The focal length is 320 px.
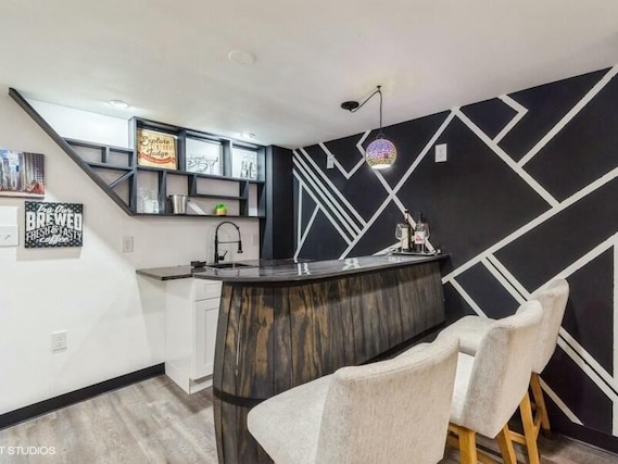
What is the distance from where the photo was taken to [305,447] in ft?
3.20

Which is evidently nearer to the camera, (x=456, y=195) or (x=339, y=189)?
(x=456, y=195)

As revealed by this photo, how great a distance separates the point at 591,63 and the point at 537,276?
51.5 inches

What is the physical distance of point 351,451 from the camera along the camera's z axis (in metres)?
0.79

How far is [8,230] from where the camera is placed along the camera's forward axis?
2.13 metres

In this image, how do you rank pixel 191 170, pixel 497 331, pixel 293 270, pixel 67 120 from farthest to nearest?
pixel 191 170, pixel 67 120, pixel 293 270, pixel 497 331

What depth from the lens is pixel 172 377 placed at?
2748 mm

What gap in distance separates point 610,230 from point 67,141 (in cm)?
369

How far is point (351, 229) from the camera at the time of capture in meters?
3.25

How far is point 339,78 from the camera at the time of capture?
202 cm

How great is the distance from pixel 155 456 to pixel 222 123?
247 centimetres

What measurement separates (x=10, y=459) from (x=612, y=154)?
3876 mm

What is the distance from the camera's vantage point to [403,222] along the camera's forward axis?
283cm

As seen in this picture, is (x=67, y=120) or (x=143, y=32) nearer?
(x=143, y=32)

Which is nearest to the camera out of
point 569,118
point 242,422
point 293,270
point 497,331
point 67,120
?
point 497,331

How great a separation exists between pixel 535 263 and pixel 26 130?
3635 millimetres

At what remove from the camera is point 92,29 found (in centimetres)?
152

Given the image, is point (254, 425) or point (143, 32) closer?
point (254, 425)

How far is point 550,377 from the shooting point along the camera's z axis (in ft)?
6.84

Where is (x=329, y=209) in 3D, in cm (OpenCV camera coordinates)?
(22, -25, 344)

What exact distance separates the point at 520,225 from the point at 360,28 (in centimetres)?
168

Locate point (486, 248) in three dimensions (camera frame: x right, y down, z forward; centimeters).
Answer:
(131, 12, 236)

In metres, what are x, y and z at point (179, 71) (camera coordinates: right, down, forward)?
(-0.78, -0.97, 1.92)
